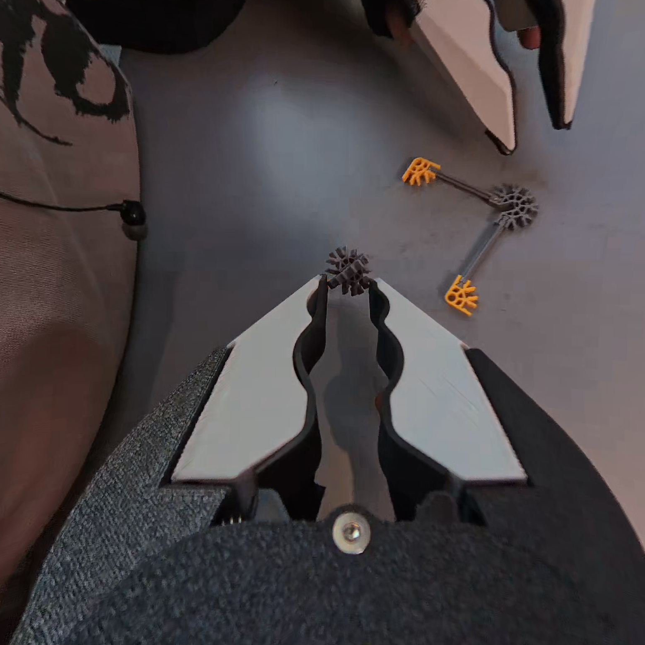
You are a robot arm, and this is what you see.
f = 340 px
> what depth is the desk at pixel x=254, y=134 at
8.5 in
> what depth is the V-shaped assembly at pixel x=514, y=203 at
6.0 in
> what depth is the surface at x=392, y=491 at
5.9 in
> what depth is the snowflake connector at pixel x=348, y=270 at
5.5 in
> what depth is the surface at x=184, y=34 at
9.5 in
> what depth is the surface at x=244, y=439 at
2.9 in
